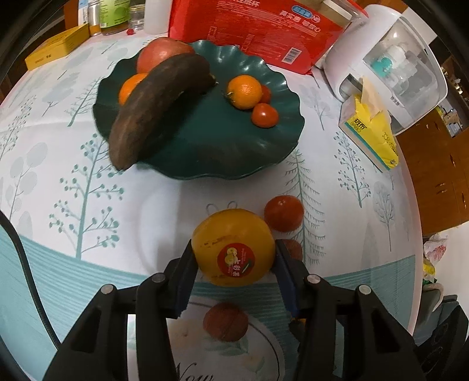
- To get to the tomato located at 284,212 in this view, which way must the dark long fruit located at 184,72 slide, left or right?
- right
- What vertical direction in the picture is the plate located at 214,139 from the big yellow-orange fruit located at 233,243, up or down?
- up
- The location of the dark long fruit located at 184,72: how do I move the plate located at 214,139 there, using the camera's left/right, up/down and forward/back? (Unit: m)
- 0.021 metres left, then 0.046 metres up, then 0.052 metres back
